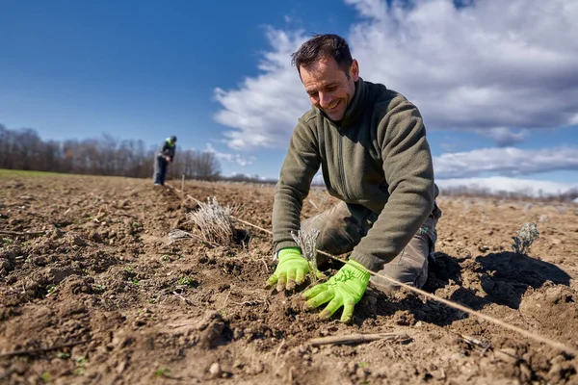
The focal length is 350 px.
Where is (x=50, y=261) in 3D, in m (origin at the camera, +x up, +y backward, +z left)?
(-0.49, -2.49, 1.69)

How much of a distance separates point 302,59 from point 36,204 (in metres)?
4.67

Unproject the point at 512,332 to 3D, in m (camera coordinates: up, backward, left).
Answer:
(-0.75, -1.87, -1.19)

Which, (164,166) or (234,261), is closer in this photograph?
(234,261)

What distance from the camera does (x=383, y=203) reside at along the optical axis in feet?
8.93

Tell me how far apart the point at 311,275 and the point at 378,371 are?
2.64 feet

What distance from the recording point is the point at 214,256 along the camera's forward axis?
2.94 m

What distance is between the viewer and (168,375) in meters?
1.42

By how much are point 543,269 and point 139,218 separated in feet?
13.9

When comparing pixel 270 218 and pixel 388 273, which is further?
pixel 270 218

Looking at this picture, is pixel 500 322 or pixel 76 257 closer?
pixel 500 322

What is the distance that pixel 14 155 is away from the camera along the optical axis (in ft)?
172

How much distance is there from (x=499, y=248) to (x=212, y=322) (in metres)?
3.43

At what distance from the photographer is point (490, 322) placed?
196 centimetres

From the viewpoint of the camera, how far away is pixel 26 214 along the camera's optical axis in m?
3.98

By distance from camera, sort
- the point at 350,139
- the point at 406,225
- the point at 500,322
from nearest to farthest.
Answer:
the point at 500,322 → the point at 406,225 → the point at 350,139

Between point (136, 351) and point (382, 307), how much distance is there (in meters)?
1.36

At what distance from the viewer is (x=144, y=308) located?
1.94 metres

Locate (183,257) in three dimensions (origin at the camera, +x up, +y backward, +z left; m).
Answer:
(-0.54, -2.92, 0.88)

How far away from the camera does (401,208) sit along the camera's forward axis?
2051 mm

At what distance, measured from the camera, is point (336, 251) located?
333 centimetres

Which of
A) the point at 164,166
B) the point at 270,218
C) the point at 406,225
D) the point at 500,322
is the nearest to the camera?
the point at 500,322

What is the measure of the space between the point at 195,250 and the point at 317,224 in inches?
45.6
